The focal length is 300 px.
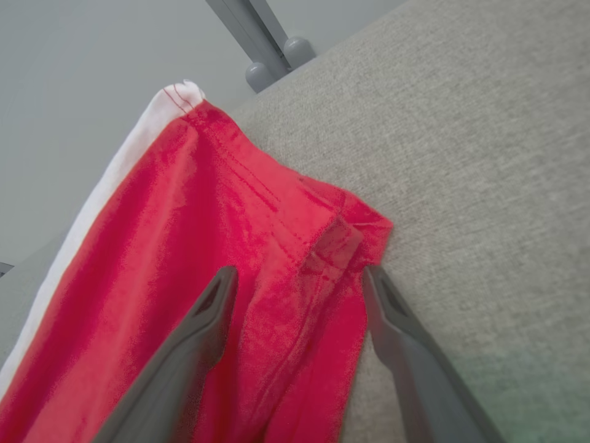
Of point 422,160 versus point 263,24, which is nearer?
point 422,160

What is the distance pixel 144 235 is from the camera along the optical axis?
0.134 meters

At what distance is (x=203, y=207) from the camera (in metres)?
0.133

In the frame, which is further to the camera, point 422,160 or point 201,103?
point 201,103

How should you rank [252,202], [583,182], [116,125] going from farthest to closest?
[116,125] > [252,202] > [583,182]

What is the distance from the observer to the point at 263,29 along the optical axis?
459mm

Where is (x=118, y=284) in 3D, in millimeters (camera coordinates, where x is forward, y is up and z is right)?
(132, -28, -78)

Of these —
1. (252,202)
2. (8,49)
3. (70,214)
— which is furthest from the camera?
(70,214)

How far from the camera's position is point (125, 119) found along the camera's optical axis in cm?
54.6

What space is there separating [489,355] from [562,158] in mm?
51

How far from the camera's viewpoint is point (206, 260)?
0.126 m

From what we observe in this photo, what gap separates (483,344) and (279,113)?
0.127 meters

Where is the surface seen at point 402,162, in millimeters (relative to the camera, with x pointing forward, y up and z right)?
(98, 19, 34)

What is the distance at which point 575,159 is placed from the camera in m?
0.072

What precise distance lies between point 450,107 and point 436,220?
1.57 inches

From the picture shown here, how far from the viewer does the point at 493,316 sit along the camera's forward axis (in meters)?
0.065

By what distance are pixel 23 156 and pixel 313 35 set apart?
1.926 ft

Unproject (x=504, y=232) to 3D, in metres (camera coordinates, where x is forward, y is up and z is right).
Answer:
(0.072, -0.003, 0.050)

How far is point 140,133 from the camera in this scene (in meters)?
0.144

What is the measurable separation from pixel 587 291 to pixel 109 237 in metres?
0.161

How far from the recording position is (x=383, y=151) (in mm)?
104

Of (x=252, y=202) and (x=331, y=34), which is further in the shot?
(x=331, y=34)

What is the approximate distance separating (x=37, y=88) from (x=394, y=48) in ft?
1.938
